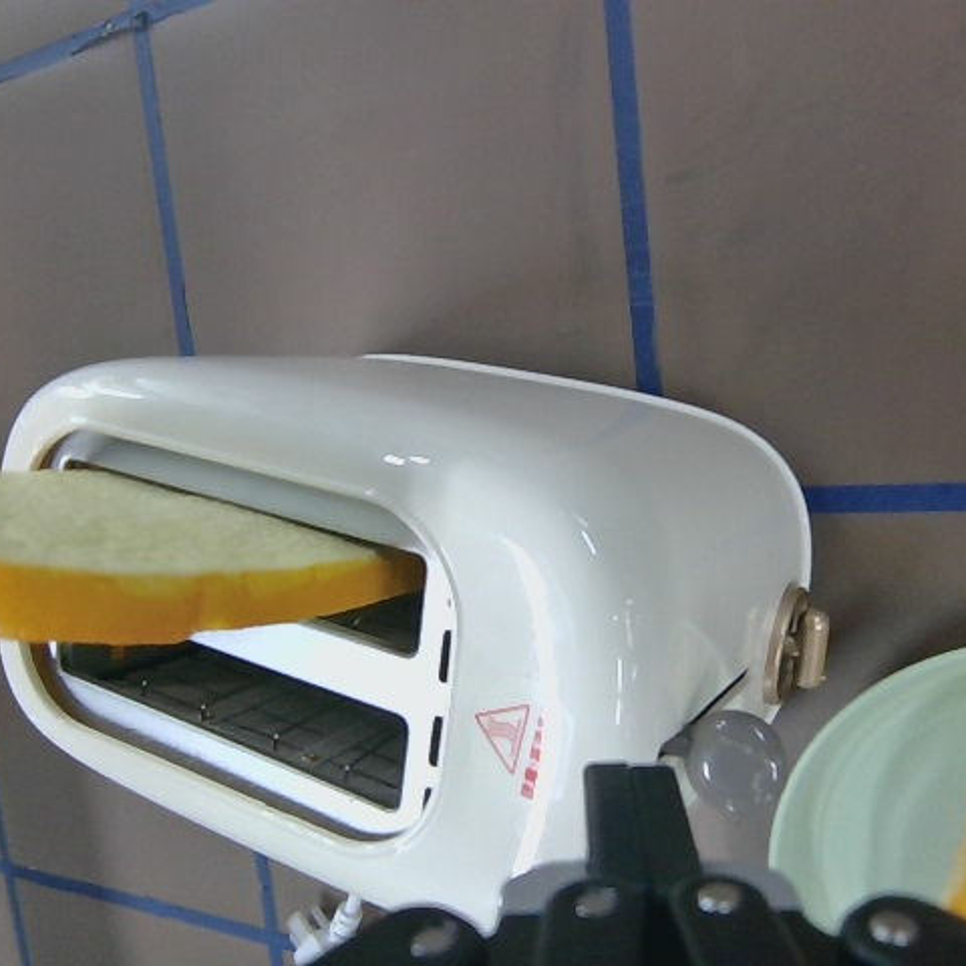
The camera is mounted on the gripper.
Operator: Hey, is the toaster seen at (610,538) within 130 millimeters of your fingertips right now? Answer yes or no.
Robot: yes
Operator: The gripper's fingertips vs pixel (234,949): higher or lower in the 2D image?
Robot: higher
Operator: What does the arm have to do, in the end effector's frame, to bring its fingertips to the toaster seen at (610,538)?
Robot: left: 1 millimeter / up: 40 millimeters / forward: 54 millimeters
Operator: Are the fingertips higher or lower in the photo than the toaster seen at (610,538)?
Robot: lower
